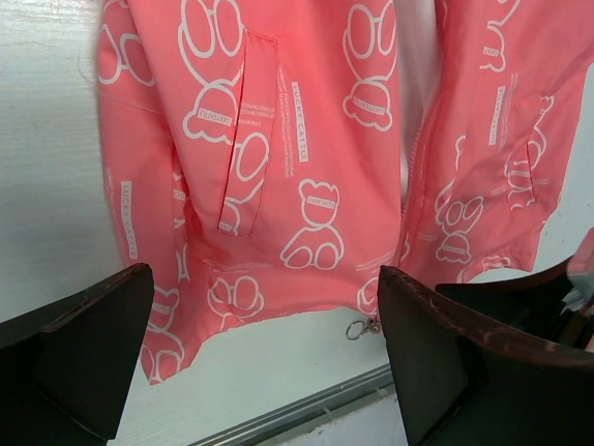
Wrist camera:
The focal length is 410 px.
1. Depth to the point at (530, 8), please. (in mm)
The point at (530, 8) sits about 269 millimeters away.
2. Depth to the point at (562, 64), please. (in mm)
The point at (562, 64) sits about 328 millimeters away.
3. Depth to the point at (270, 17), please. (in mm)
The point at (270, 17) sits about 197 millimeters away.
4. Depth to the point at (242, 234), please. (in mm)
The point at (242, 234) sits about 230 millimeters away.
5. Depth to the point at (178, 209), please. (in mm)
The point at (178, 209) sits about 213 millimeters away.
